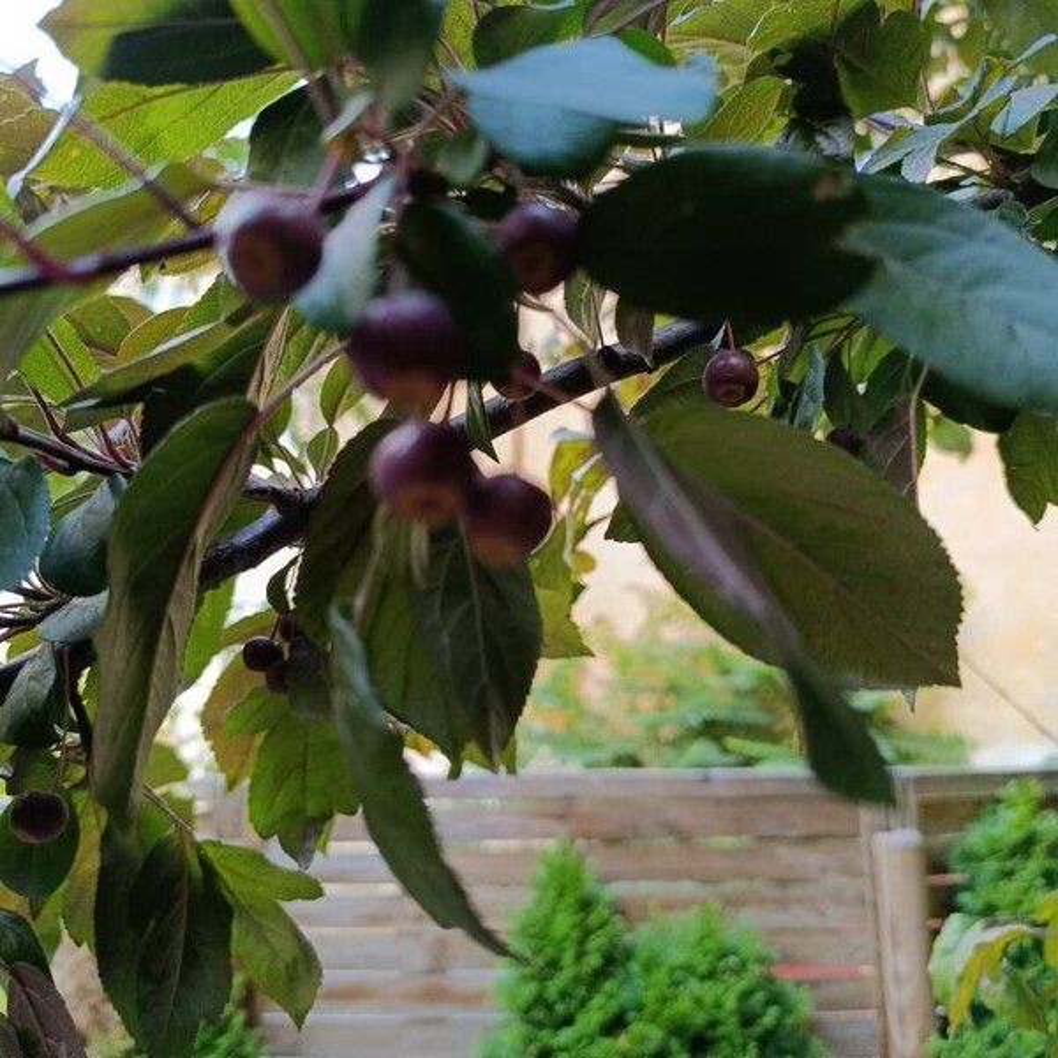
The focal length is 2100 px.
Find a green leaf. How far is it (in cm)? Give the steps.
Pixel: (159, 586)
Edge pixels: (99, 801), (208, 406)
Apparent size = √((208 − 99)² + (801 − 406)²) = 410 px
Actual size ≈ 7.9 cm
Depth = focal length × actual size ÷ apparent size = 2100 × 7.9 ÷ 410 = 40.5 cm
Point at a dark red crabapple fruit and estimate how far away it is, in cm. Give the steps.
Pixel: (406, 350)
Edge pixels: (399, 291), (415, 409)
Apparent size = √((415 − 399)² + (409 − 291)²) = 119 px
Actual size ≈ 1.8 cm
Depth = focal length × actual size ÷ apparent size = 2100 × 1.8 ÷ 119 = 31.8 cm
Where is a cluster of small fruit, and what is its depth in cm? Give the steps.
Pixel: (418, 369)
Edge pixels: (284, 200), (528, 552)
Apparent size = √((528 − 284)² + (552 − 200)²) = 428 px
Actual size ≈ 6.9 cm
Depth = focal length × actual size ÷ apparent size = 2100 × 6.9 ÷ 428 = 33.9 cm
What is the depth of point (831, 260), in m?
0.34
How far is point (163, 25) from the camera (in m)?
0.40
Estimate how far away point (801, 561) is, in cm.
38.9
